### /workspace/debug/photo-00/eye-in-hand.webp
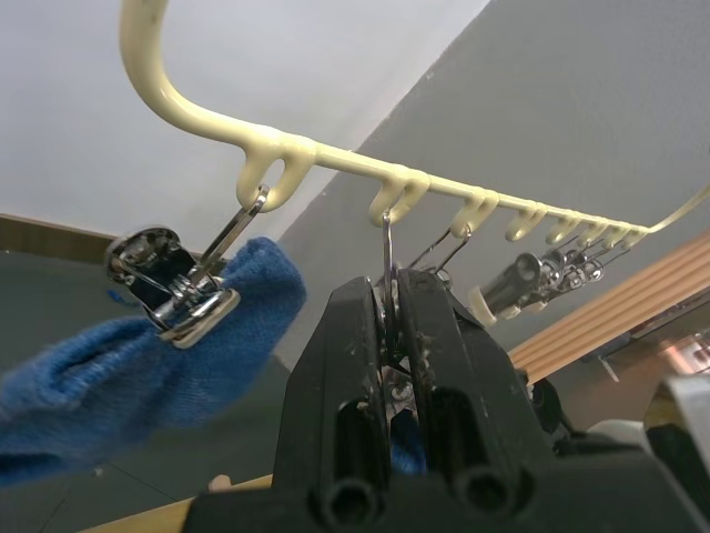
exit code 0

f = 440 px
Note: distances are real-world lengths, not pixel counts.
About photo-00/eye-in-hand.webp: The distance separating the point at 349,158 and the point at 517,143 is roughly 715 mm.
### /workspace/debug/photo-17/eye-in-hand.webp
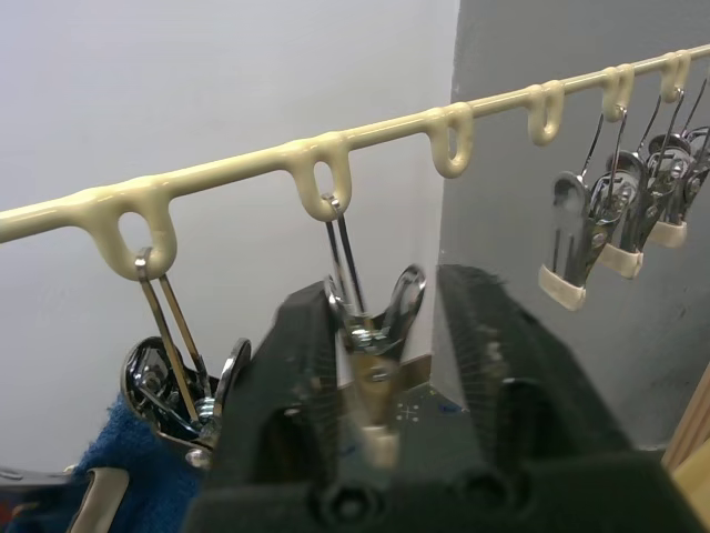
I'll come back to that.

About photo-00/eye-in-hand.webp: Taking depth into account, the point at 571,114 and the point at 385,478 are 788 mm apart.
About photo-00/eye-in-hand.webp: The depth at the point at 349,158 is 120 mm.
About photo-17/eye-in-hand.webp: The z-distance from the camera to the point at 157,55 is 560 mm.
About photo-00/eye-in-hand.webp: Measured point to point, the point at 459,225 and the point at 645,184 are 592 mm apart.
